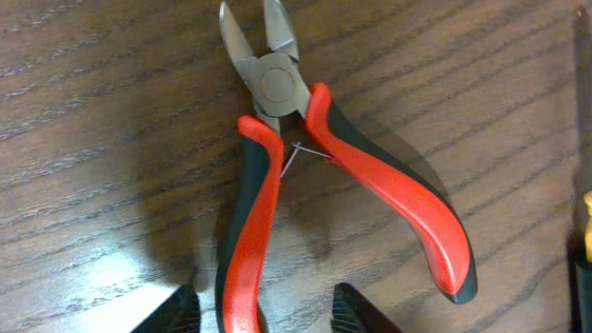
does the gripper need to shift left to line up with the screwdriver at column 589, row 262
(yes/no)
No
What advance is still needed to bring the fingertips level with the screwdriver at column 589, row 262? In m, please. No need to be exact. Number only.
0.02
